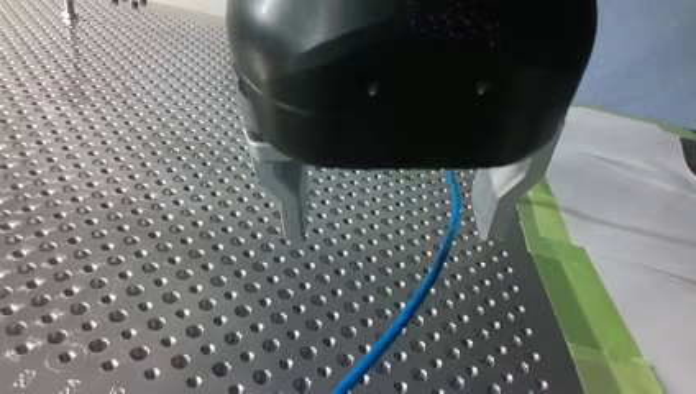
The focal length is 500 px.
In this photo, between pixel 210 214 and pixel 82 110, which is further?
pixel 82 110

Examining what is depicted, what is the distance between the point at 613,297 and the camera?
35.9 cm

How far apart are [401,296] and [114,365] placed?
0.163 metres

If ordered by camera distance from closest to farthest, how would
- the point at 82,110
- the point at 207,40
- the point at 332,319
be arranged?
1. the point at 332,319
2. the point at 82,110
3. the point at 207,40

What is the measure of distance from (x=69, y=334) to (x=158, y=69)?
38.0 cm

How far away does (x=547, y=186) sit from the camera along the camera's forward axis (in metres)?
0.495

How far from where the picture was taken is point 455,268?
1.143 ft

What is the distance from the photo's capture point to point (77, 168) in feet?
1.191

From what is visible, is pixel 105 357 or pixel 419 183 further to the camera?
pixel 419 183

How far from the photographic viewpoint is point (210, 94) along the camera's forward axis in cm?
52.0

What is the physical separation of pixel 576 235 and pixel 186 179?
323 mm

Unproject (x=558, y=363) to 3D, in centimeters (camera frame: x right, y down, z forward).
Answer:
(11.9, 8.8, 29.1)

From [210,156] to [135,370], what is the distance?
0.216 meters

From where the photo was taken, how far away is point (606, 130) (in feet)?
2.272

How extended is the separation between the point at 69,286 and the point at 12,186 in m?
0.112

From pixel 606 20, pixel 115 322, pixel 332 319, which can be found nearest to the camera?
pixel 115 322

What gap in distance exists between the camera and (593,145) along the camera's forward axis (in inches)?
24.99

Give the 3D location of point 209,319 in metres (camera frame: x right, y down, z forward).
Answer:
(-0.077, 0.057, 0.268)

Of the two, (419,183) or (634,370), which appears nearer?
(634,370)

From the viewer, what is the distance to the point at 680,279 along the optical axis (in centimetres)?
40.2

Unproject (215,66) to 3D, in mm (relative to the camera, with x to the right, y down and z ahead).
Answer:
(-162, -172, 587)

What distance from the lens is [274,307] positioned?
28.4cm

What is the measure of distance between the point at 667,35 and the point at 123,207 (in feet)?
3.373
